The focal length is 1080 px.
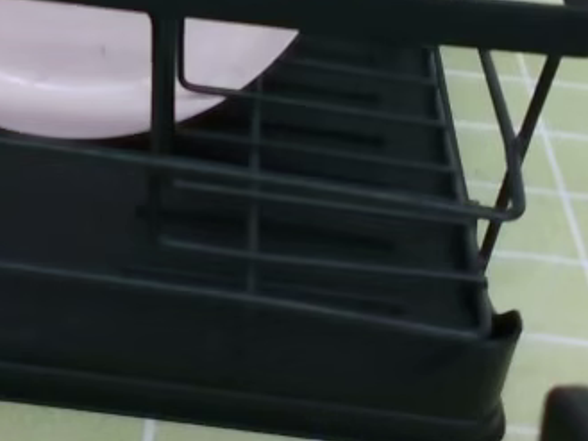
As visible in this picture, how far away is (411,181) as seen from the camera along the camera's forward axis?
0.406 metres

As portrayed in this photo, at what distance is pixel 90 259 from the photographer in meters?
0.348

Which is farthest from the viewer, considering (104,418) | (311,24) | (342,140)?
(342,140)

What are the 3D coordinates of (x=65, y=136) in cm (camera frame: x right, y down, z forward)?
(-8.4, -3.1, 39.1)

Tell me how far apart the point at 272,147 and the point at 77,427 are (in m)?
0.144

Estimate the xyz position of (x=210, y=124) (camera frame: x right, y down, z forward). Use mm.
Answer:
(-32, -37, 412)

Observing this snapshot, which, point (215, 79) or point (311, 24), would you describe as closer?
point (311, 24)

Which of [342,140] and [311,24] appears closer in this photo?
[311,24]

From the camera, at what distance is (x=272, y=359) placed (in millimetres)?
315

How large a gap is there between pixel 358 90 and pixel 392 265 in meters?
0.105

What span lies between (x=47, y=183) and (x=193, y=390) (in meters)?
0.102

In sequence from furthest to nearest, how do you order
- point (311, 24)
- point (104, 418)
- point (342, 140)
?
point (342, 140) > point (104, 418) > point (311, 24)

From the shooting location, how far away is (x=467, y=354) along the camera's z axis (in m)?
0.316

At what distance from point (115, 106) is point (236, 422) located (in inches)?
5.27

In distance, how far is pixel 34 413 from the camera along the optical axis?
30.7 cm

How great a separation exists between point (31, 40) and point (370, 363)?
0.173m

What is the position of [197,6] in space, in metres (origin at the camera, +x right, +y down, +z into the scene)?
(-0.021, -0.048, 0.238)

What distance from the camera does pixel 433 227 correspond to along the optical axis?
387 mm

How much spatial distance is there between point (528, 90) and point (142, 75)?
0.183 metres

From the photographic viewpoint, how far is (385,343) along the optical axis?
31.5cm

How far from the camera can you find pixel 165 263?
35.3 cm

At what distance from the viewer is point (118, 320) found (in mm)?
315

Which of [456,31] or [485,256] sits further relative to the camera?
[485,256]
